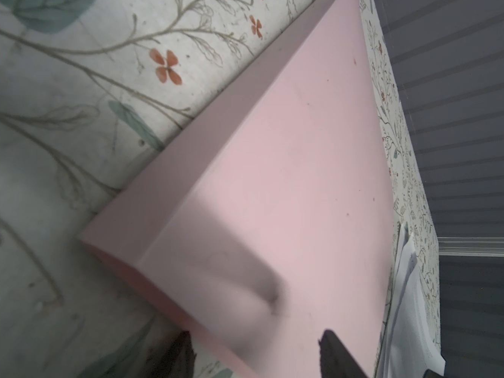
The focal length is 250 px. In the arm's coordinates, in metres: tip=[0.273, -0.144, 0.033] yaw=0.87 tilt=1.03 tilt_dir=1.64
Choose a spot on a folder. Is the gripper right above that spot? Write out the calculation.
Folder: pixel (285, 170)
Spot straight below the gripper: (241, 344)
Error right in the picture ≈ 0.024 m
Error up in the picture ≈ 0.069 m
Picture right, in the arm's axes = (cos(yaw), sin(yaw)) = (cos(0.87), sin(0.87)) = (0.645, 0.764)
Picture up, in the arm's axes = (-sin(yaw), cos(yaw)) = (-0.764, 0.645)
Move = error right · picture right + error up · picture up = 0.024 · (0.645, 0.764) + 0.069 · (-0.764, 0.645) = (-0.037, 0.063) m
New position = tip + move = (0.273, -0.144) + (-0.037, 0.063) = (0.236, -0.081) m
Length of the move = √((-0.037)² + 0.063²) = 0.073 m
Lined up (within 0.02 m)? 0.073 ≥ 0.02, so no
